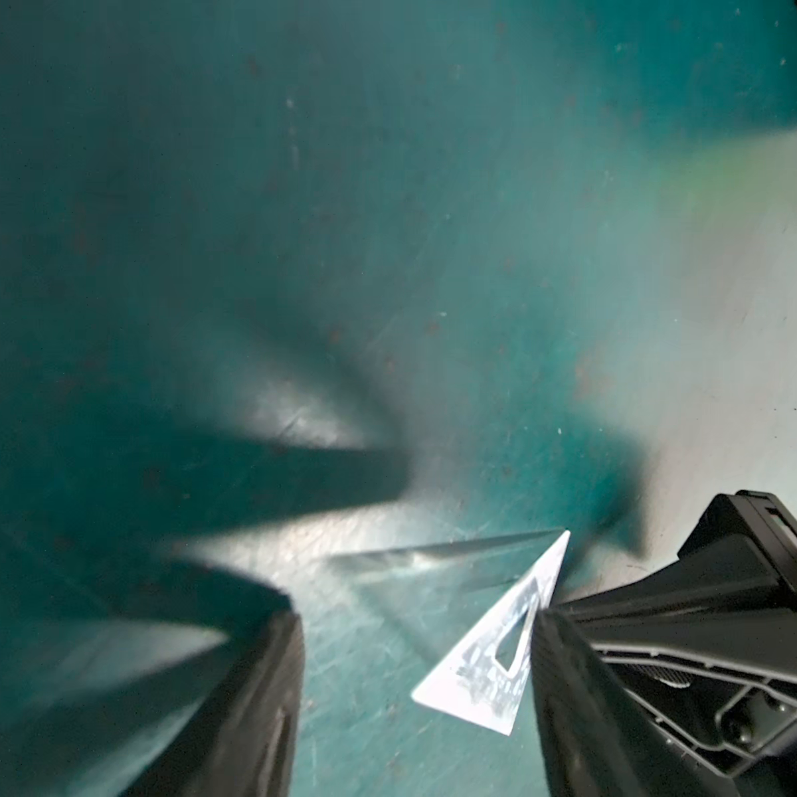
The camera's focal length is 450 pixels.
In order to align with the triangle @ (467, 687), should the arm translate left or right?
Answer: right
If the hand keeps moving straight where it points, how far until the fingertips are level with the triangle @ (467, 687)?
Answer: around 2.8 centimetres
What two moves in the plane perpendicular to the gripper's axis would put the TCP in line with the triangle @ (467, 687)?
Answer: right 1.6 centimetres, down 6.2 centimetres
